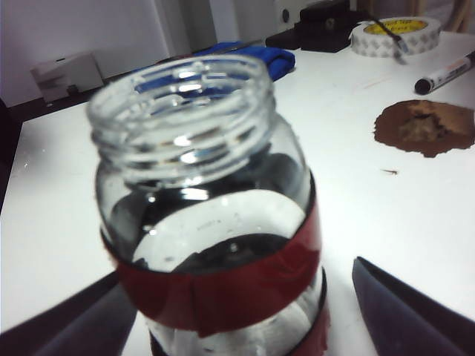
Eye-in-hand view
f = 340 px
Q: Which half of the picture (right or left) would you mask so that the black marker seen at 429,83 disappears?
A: Right.
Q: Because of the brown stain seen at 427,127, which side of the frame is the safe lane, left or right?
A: Left.
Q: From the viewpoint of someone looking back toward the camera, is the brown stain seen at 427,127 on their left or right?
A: Left.
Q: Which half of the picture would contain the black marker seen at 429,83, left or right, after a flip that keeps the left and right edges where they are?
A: Right.
